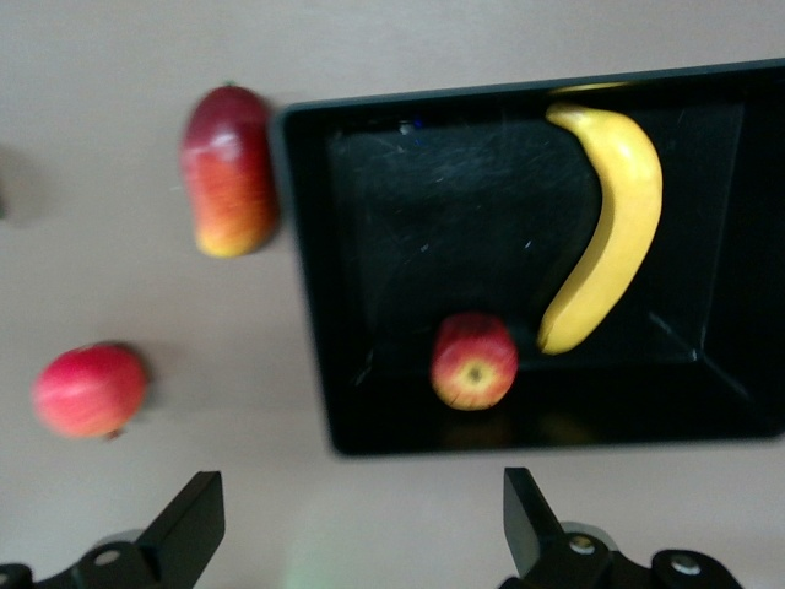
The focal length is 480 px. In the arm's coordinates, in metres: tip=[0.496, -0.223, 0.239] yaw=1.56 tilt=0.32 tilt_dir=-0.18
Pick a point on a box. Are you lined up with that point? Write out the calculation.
Box: at (437, 205)
Where the gripper would land: (399, 259)
Gap right in the image ≈ 0.030 m
Gap up in the image ≈ 0.043 m
Image right, in the arm's axes = (cos(yaw), sin(yaw)) = (cos(1.56), sin(1.56)) = (0.011, 1.000)
Image up, in the arm's axes = (-sin(yaw), cos(yaw)) = (-1.000, 0.011)
Move = gap right × image right + gap up × image up = 0.030 × (0.011, 1.000) + 0.043 × (-1.000, 0.011) = (-0.043, 0.030) m
Goal = tip + move = (0.496, -0.223) + (-0.043, 0.030) = (0.453, -0.193) m
Length of the move = √((-0.043)² + 0.030²) = 0.052 m
Lined up (within 0.02 m)? 0.052 ≥ 0.02, so no
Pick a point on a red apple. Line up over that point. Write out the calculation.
Red apple: at (475, 352)
Where the gripper would land: (399, 259)
Gap right in the image ≈ 0.058 m
Gap up in the image ≈ -0.051 m
Image right, in the arm's axes = (cos(yaw), sin(yaw)) = (cos(1.56), sin(1.56)) = (0.011, 1.000)
Image up, in the arm's axes = (-sin(yaw), cos(yaw)) = (-1.000, 0.011)
Move = gap right × image right + gap up × image up = 0.058 × (0.011, 1.000) + (-0.051) × (-1.000, 0.011) = (0.052, 0.057) m
Goal = tip + move = (0.496, -0.223) + (0.052, 0.057) = (0.548, -0.166) m
Length of the move = √(0.052² + 0.057²) = 0.077 m
Lined up before moving (within 0.02 m)? 0.077 ≥ 0.02, so no
